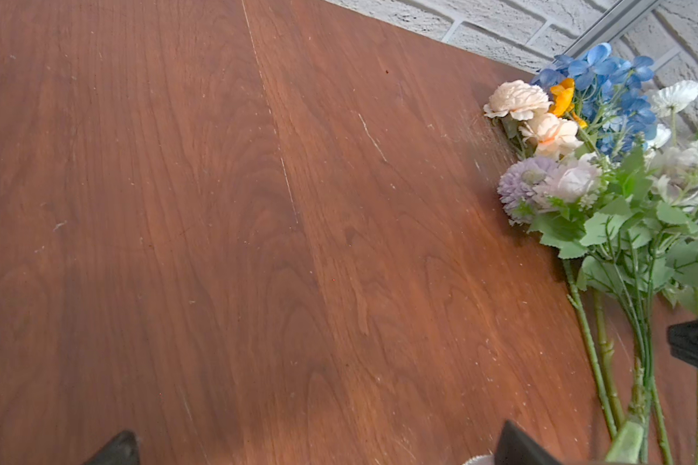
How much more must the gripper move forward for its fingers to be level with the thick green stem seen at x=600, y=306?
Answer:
23.9cm
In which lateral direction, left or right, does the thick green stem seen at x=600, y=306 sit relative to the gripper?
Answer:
Right
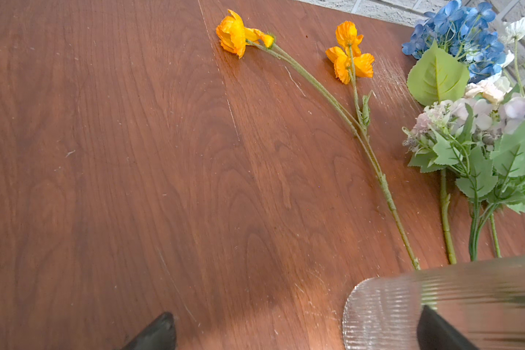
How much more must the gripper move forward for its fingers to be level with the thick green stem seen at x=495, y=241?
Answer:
21.1cm
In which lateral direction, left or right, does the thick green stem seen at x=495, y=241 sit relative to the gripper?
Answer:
Right
